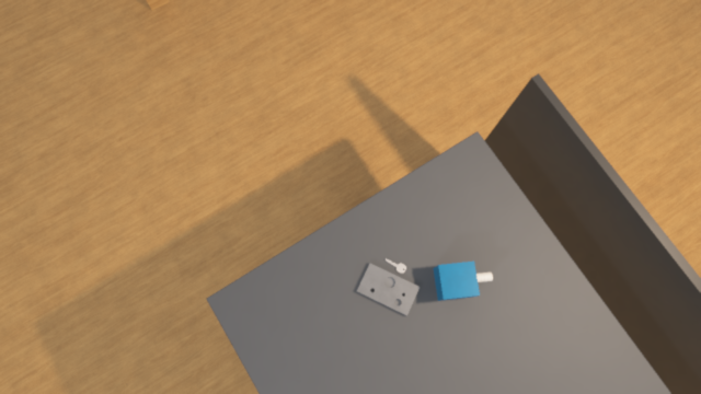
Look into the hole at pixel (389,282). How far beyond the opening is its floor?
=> around 5 mm
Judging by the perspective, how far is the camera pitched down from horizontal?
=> around 76°
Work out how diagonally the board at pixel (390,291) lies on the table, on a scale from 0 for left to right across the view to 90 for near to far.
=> around 26°
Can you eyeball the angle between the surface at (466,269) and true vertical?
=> around 90°
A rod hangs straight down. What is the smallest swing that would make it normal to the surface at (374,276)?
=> around 0°
